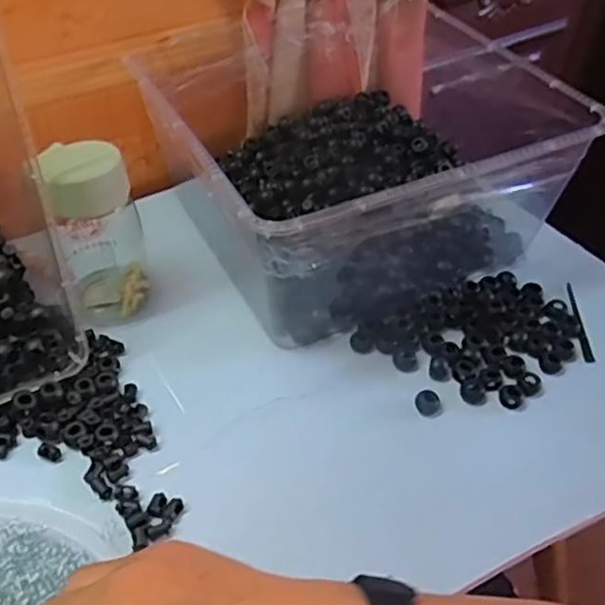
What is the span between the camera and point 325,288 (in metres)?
0.570

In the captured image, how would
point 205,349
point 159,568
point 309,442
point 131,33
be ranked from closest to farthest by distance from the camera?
point 159,568, point 309,442, point 205,349, point 131,33

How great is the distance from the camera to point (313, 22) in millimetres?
683

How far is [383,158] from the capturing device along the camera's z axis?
67.1cm

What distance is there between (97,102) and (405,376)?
37.7 cm

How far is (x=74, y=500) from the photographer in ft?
1.408

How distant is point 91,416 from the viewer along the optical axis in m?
0.476

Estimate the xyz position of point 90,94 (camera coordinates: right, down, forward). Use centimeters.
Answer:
(-19.4, -19.1, 61.4)

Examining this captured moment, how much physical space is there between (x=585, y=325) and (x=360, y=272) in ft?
0.631

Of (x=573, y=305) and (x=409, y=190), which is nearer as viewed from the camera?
(x=409, y=190)

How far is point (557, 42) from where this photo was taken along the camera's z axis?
1.411 m

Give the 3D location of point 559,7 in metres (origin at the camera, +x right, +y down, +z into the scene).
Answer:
(0.515, -0.592, 1.359)

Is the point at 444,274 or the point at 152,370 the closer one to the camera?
the point at 152,370

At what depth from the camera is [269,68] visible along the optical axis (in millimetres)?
697

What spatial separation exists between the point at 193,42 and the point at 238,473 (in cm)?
40.7

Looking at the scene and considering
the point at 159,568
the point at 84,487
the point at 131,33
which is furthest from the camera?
the point at 131,33

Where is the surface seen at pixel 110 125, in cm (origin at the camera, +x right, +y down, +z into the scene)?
(-18.6, -17.2, 65.0)

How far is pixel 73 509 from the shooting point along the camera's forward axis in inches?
16.66

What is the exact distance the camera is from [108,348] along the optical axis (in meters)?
0.527

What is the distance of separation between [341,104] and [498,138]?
0.185 m

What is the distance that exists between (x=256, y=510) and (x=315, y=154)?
0.368 m

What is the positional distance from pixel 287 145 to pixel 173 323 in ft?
0.760

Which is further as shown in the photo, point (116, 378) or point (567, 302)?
point (567, 302)
